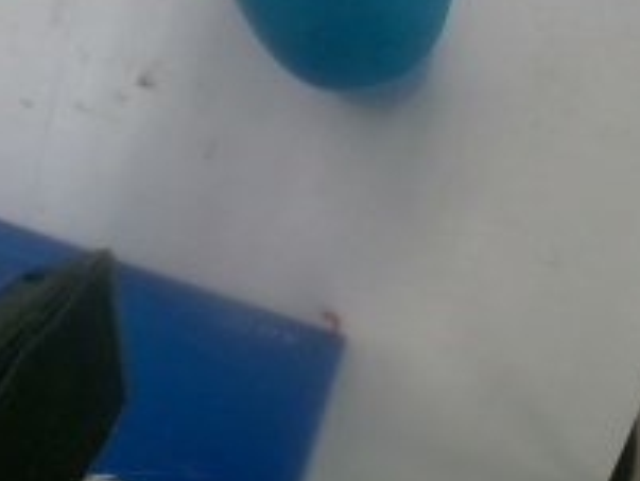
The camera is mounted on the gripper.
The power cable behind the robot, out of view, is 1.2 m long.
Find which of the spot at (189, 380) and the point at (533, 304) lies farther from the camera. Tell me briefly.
The point at (533, 304) is farther.
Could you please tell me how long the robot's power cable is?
The power cable is 1.2 m long.
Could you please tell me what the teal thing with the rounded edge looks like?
A smooth, rounded object, only partly visible
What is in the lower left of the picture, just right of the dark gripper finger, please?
It is a flat-looking blue object with straight edges and a corner.
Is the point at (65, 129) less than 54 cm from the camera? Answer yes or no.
yes
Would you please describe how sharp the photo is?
Rather blurry and soft
